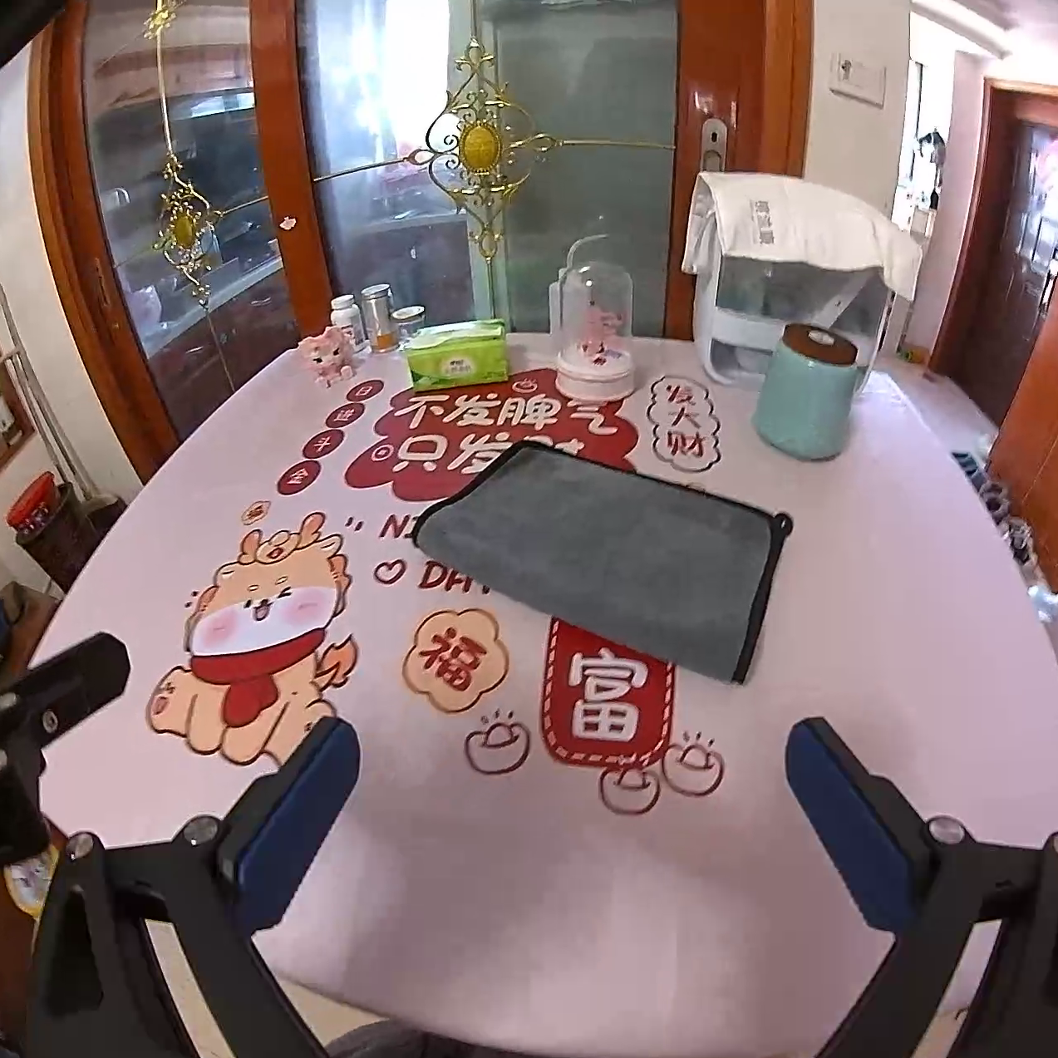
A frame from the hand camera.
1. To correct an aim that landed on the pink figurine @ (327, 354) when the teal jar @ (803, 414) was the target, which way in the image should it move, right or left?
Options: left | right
right
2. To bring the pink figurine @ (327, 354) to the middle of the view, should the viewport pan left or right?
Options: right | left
left
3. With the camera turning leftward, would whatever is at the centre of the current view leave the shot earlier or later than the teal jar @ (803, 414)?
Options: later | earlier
later
